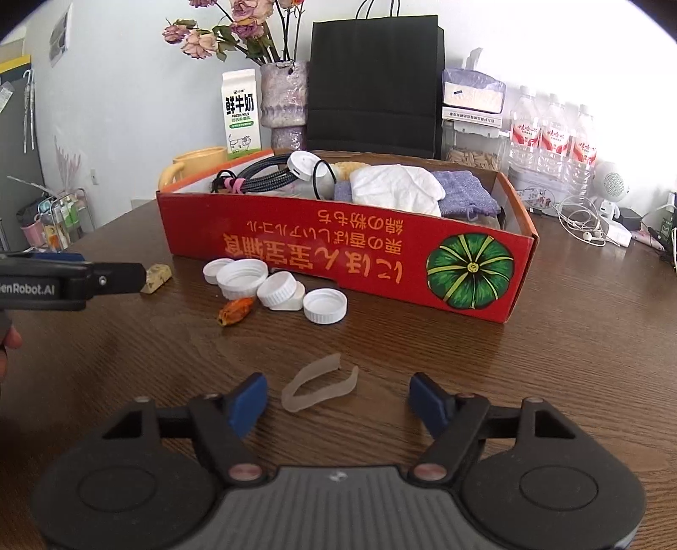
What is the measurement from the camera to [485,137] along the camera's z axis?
1.403 ft

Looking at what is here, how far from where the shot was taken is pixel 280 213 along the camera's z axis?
22.2cm

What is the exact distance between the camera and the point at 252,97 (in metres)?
0.525

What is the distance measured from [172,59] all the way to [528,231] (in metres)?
1.109

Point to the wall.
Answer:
(614,64)

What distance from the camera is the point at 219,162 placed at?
0.441m

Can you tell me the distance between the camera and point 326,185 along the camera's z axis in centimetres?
31.7

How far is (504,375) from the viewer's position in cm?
17.3

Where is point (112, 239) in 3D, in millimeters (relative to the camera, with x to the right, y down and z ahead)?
(-329, -96, 362)

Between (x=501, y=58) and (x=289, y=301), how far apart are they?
2.054ft

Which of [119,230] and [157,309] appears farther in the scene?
[119,230]

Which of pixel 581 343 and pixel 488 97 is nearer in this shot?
pixel 581 343

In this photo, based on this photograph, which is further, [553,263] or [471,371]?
[553,263]

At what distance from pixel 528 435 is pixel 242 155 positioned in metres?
0.684

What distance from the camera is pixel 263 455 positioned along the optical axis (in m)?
0.136

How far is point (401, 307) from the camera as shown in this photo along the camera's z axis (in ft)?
0.745

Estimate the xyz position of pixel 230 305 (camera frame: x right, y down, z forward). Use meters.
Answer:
(-0.076, 0.000, 0.212)

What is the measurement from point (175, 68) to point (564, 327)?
1147 millimetres
